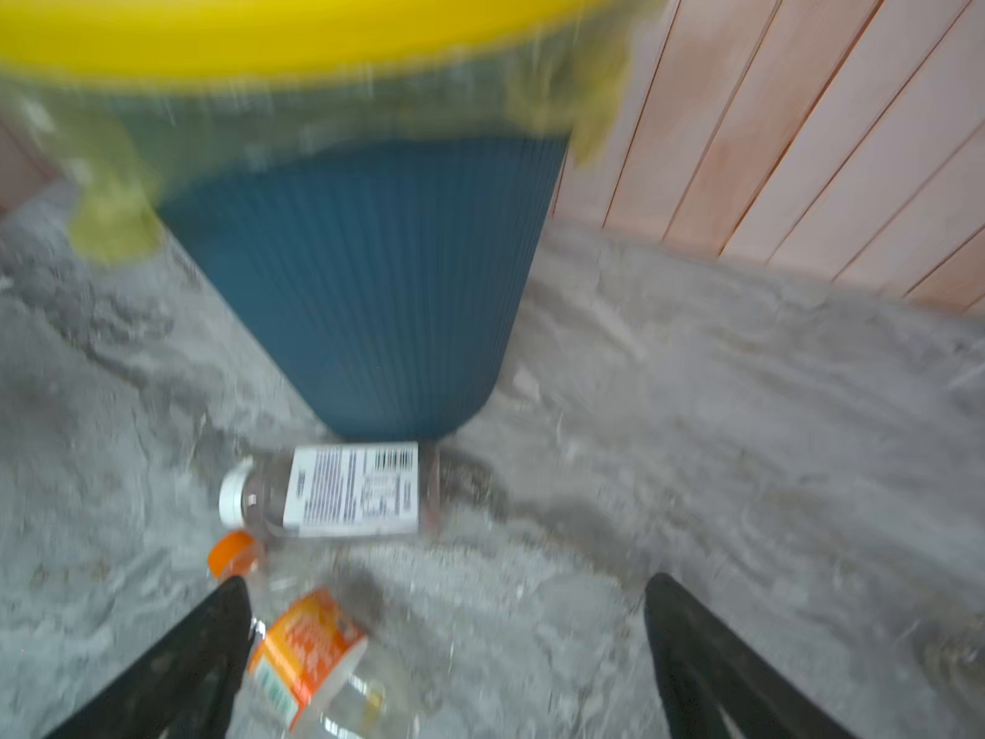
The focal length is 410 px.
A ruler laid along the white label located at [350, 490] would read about 0.091 m.
